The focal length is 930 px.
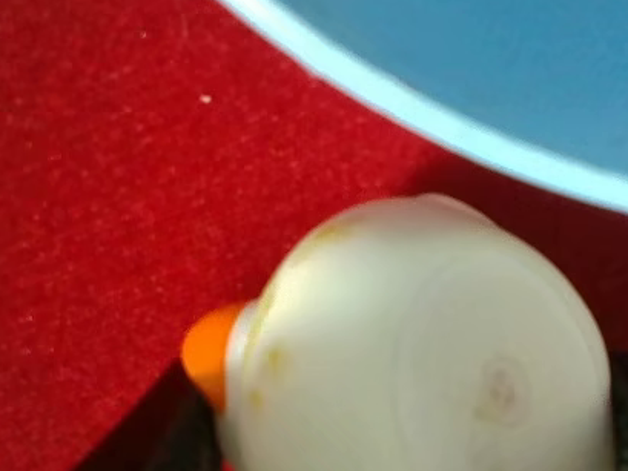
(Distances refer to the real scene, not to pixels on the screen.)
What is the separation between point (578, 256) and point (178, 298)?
0.179ft

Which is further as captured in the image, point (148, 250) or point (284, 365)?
point (148, 250)

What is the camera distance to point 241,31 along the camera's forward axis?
11.5 cm

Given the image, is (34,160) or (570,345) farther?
(34,160)

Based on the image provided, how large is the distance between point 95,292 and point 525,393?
0.07 m

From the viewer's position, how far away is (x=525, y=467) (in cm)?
9.1

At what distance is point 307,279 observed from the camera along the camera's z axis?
93mm

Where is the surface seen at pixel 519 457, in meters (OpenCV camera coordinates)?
(0.020, 0.021, 0.091)

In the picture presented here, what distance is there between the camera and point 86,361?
0.455ft

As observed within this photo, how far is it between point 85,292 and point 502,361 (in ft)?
0.22

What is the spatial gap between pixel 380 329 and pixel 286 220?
0.128 feet

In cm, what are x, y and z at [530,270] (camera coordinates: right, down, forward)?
(2.2, 0.4, 9.5)

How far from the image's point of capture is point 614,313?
0.398 ft

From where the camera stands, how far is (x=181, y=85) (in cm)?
11.9

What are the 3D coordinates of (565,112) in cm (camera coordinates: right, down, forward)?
(1.6, -0.8, 5.9)

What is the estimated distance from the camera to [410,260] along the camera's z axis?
0.300ft

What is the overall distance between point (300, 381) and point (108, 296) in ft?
0.17

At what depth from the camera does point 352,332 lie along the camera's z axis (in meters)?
0.09

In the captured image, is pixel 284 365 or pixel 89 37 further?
pixel 89 37

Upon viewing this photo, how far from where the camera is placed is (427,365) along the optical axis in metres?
0.09
